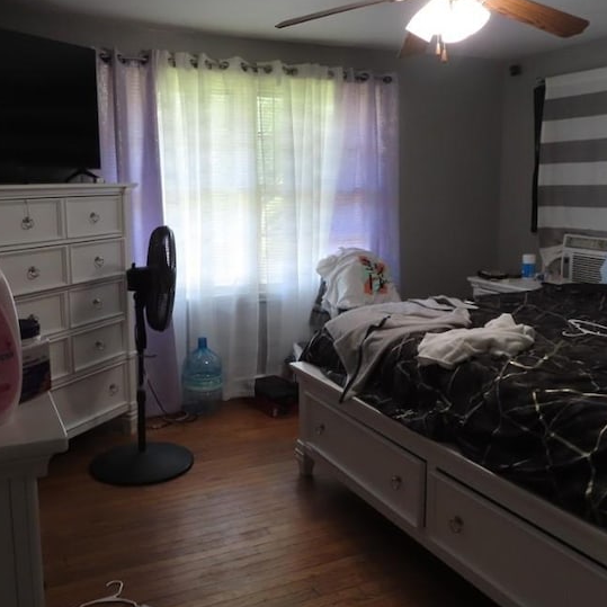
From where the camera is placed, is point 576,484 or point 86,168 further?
point 86,168

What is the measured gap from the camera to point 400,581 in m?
2.27

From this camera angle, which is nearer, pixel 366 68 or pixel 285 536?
pixel 285 536

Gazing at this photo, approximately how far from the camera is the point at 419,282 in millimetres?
4672

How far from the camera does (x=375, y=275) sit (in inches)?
156

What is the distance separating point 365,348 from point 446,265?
7.69 ft

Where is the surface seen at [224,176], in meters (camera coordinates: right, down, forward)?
(-0.46, -0.74, 3.80)

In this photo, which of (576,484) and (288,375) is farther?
(288,375)

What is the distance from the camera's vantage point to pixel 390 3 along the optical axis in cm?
299

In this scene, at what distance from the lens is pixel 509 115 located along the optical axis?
4682 mm

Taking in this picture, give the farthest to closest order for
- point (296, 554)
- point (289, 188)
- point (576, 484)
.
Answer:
point (289, 188) → point (296, 554) → point (576, 484)

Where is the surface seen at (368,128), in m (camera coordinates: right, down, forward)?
(0.41, -1.11, 4.17)

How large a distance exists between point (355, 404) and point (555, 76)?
2881mm

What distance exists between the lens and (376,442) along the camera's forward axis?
2.48 m

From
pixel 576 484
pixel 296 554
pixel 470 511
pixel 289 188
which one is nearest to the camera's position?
pixel 576 484

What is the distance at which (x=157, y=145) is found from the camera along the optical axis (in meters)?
3.56

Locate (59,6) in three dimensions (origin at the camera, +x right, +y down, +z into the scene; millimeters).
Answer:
(-1144, -1392, 3029)

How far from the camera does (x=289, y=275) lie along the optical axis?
160 inches

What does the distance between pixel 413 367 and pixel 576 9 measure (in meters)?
2.14

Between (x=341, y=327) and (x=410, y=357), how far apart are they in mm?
469

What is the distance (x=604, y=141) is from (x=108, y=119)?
9.50 feet

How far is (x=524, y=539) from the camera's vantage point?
1.85 m

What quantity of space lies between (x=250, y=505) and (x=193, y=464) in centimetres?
48
